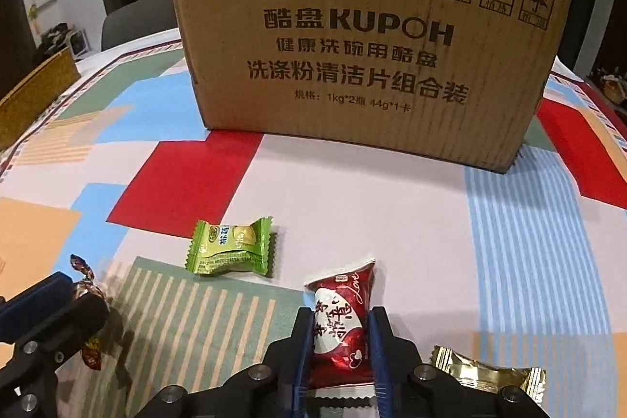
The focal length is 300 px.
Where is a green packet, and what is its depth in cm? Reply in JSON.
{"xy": [231, 249], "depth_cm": 13.6}
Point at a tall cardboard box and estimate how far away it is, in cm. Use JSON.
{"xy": [366, 48], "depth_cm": 13.7}
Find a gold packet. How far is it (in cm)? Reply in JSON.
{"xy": [486, 371], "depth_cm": 11.0}
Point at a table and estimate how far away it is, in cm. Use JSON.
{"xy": [553, 241], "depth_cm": 15.5}
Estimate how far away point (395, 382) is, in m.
0.077
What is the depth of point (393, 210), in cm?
16.7
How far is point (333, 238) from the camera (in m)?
0.156
